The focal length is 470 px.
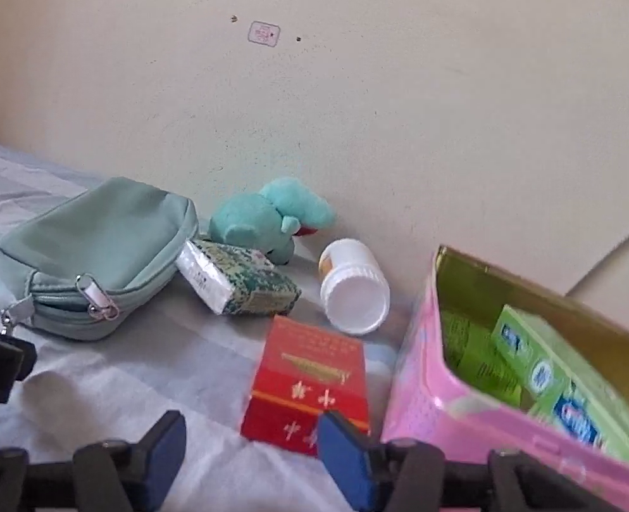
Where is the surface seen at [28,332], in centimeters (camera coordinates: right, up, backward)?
(-14.9, -3.7, -21.1)

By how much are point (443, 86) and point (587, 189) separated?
17.6 centimetres

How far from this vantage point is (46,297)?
206 millimetres

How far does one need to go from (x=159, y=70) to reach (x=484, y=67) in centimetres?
35.4

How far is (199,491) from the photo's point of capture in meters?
0.160

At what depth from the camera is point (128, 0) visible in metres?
0.487

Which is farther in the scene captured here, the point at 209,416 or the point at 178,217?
the point at 178,217

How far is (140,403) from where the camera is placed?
19.5cm

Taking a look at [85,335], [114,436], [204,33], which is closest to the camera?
[114,436]

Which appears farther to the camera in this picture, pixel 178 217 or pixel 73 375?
pixel 178 217

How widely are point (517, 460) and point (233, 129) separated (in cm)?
46.9

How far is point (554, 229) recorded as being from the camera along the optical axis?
43.4 cm

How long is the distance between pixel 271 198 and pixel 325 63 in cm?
15.9

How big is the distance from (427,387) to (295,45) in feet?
1.316

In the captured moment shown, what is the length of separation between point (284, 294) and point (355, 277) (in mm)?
50

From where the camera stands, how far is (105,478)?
7.2 cm

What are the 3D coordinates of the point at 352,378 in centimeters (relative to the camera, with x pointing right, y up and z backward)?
(2.0, -6.1, -23.2)

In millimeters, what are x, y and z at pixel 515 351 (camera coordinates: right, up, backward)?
(142, -62, -304)

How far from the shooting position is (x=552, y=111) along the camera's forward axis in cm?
40.9

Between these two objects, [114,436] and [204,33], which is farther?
[204,33]

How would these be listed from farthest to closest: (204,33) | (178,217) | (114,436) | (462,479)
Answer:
(204,33), (178,217), (114,436), (462,479)

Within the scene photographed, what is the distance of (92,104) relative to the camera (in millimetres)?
531

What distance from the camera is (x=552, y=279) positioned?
1.459 ft
